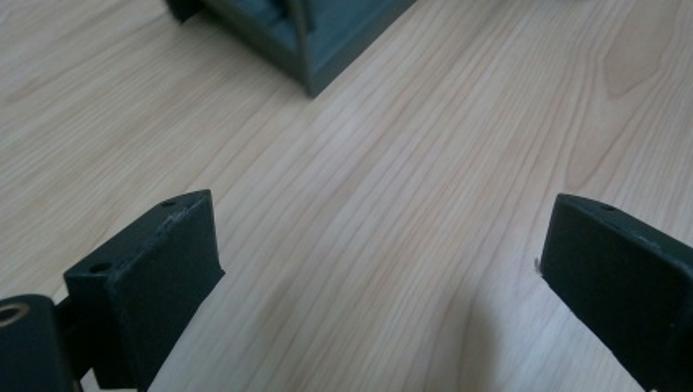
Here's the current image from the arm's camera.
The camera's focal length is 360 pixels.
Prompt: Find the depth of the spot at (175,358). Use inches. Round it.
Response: approximately 4 inches

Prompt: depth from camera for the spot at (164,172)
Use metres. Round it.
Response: approximately 0.14 metres

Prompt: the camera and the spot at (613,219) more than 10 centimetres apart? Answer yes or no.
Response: no

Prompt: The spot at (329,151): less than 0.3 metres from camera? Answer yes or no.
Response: yes

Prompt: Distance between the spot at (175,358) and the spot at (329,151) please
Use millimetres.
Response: approximately 92 millimetres

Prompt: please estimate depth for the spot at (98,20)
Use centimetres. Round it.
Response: approximately 19 centimetres

